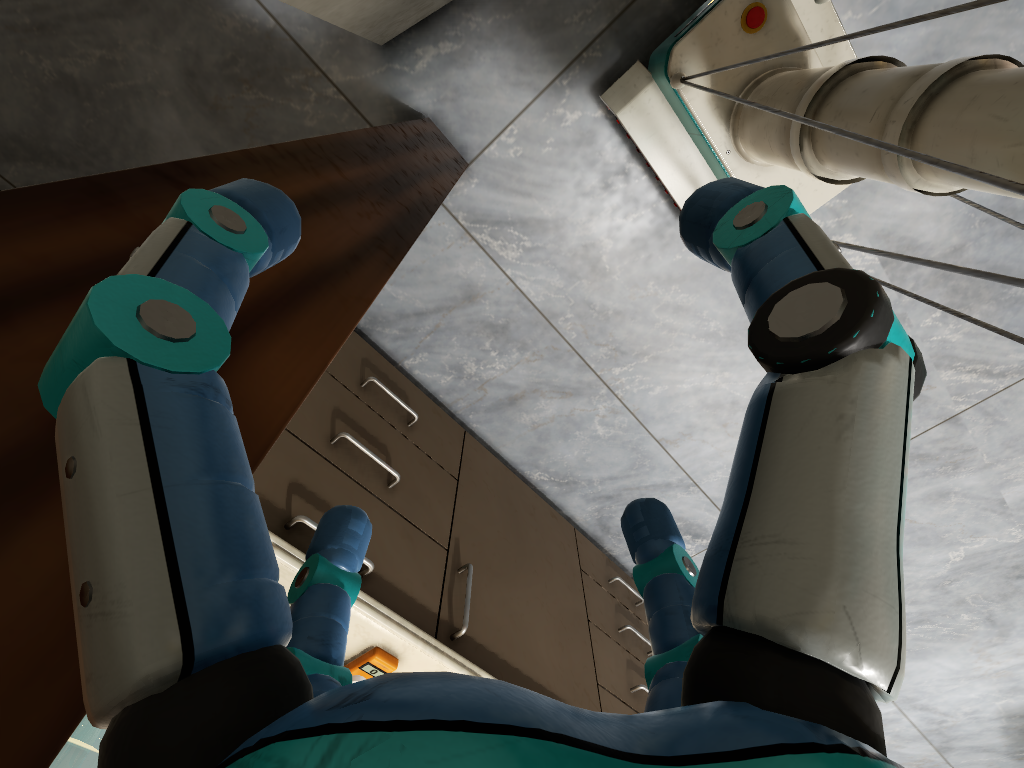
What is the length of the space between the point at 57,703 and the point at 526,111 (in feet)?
4.337

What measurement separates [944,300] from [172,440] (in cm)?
191.1

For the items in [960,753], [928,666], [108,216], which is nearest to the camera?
[108,216]

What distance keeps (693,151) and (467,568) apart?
1066 mm

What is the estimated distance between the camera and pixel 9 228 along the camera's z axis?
0.191 m

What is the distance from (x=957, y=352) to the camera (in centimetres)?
152.7

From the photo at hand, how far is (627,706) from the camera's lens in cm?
133.0

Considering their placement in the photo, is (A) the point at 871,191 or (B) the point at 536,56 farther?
(A) the point at 871,191

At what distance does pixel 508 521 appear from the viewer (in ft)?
4.675

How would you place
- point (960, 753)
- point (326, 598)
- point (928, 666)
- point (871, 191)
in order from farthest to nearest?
point (960, 753) → point (928, 666) → point (871, 191) → point (326, 598)

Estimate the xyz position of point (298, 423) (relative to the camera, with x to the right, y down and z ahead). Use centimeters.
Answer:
(-43.0, 7.9, 100.8)

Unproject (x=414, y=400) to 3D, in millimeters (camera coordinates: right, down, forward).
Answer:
(-277, 47, 1421)

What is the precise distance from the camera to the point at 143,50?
3.775ft

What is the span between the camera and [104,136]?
1237 mm

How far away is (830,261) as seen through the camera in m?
0.065

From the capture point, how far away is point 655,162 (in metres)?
1.147

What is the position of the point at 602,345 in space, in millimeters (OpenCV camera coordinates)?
(274, -116, 1515)

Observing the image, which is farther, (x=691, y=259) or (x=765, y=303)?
(x=691, y=259)

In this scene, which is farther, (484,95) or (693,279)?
(693,279)

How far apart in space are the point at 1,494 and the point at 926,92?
0.826 m

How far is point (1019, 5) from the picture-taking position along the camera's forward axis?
111.0 centimetres

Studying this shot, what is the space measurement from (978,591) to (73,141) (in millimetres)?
3438

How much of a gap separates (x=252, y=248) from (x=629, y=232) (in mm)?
1377
